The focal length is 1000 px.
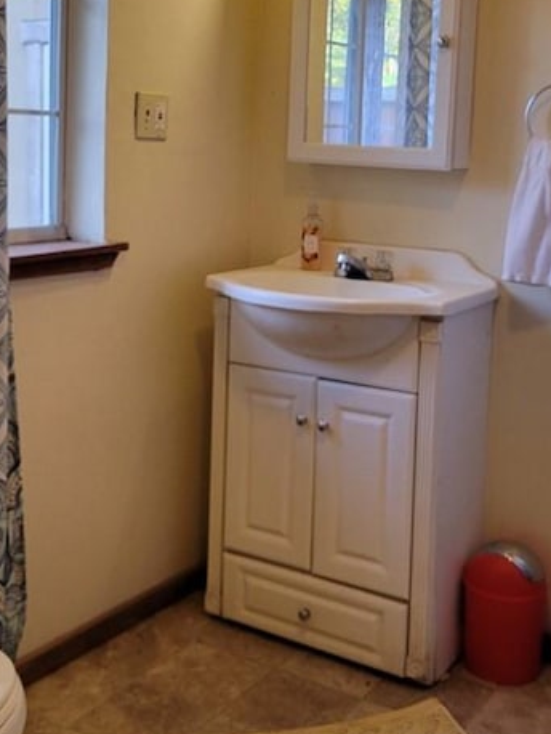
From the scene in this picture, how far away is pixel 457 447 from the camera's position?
2.41 m

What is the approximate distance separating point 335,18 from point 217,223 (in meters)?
0.64

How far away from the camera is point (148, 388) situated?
2.59 metres

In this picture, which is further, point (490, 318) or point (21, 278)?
point (490, 318)

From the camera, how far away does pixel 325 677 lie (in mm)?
2432

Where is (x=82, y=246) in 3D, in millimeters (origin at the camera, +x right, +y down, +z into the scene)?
(-448, -280, 2283)

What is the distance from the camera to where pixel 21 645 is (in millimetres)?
2316

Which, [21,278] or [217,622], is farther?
[217,622]

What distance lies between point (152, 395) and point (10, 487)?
2.29 feet

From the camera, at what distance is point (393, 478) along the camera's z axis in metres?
2.34

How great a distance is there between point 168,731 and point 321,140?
147 centimetres

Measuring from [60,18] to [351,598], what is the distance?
1.54m

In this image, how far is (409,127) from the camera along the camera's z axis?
8.15 feet

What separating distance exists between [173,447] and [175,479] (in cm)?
9

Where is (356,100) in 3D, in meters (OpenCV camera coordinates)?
(0.21, -0.70, 2.56)

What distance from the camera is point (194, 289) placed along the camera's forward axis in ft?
8.90

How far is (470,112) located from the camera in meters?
2.46

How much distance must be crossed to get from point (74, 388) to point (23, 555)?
453 mm

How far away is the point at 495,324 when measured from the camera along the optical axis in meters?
2.51

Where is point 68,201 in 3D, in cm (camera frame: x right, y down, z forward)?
(-50, -40, 238)
